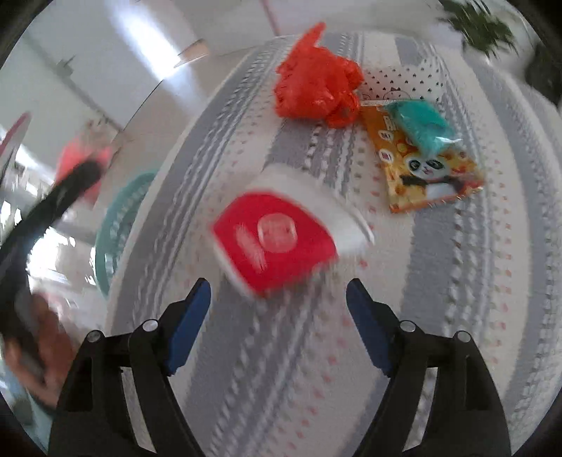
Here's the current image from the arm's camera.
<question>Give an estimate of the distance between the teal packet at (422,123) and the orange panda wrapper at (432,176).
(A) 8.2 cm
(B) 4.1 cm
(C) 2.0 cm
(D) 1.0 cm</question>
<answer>(B)</answer>
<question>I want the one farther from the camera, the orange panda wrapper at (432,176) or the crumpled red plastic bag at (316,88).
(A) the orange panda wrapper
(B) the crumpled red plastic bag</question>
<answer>(B)</answer>
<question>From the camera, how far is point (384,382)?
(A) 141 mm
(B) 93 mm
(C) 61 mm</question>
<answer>(B)</answer>
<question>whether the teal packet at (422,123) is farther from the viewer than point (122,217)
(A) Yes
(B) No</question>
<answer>(B)</answer>
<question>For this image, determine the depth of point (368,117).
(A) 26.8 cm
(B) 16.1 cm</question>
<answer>(B)</answer>
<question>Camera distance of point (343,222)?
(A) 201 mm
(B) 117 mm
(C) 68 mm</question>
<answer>(B)</answer>
